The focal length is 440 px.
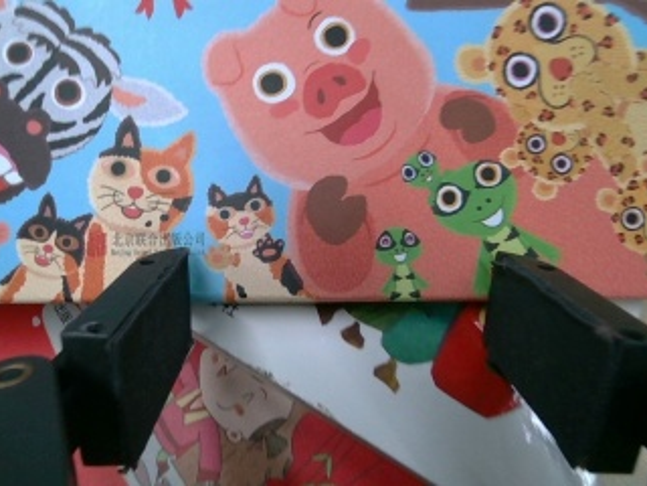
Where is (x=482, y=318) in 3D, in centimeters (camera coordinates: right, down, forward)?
(3.7, 1.8, 10.7)

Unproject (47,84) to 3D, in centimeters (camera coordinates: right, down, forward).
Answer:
(-5.6, -3.2, 8.5)

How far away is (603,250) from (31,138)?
0.12 meters

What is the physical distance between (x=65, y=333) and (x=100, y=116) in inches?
1.90

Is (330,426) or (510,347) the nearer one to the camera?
(510,347)

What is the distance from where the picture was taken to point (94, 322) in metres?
0.06

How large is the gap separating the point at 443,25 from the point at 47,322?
0.13 m

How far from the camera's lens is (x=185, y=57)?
100 millimetres

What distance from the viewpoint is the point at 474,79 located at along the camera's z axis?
104 millimetres

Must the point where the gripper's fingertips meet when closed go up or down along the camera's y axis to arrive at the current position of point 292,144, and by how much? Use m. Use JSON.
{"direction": "up", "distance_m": 0.029}

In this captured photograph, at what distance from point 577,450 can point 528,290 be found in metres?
0.03

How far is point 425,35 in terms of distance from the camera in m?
0.10

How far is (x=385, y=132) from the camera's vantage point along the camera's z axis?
102 millimetres

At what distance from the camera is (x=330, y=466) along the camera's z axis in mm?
102

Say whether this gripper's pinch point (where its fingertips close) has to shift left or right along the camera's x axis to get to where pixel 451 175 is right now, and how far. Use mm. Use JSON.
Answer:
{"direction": "right", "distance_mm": 28}

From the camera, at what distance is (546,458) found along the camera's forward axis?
9.3 cm

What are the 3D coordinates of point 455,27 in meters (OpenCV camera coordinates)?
(0.031, -0.050, 0.104)

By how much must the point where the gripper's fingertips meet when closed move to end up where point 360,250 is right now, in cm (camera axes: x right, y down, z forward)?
(0.6, -0.5, -2.2)

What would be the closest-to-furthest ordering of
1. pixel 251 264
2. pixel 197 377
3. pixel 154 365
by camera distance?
1. pixel 154 365
2. pixel 251 264
3. pixel 197 377

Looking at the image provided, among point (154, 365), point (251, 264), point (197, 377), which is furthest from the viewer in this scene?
point (197, 377)

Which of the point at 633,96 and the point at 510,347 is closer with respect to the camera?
the point at 510,347

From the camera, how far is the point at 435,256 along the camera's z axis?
0.09 metres

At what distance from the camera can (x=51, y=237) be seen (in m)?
0.09

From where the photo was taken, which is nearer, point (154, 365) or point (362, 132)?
point (154, 365)

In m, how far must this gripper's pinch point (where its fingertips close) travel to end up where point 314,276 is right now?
0.02

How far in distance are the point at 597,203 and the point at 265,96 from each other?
2.89 inches
